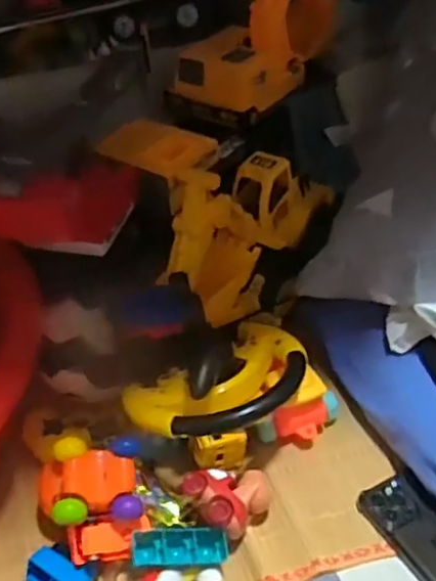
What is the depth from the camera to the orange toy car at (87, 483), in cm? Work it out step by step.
Edge pixels: (38, 501), (136, 471)
True span parallel to the image plane ≈ 9.8 cm
Span in the image = √((136 - 38)² + (501 - 471)²) = 102 px
Focal length ≈ 640 px
Depth = focal length · true span / span in the image = 640 · 9.8 / 102 = 61.5 cm
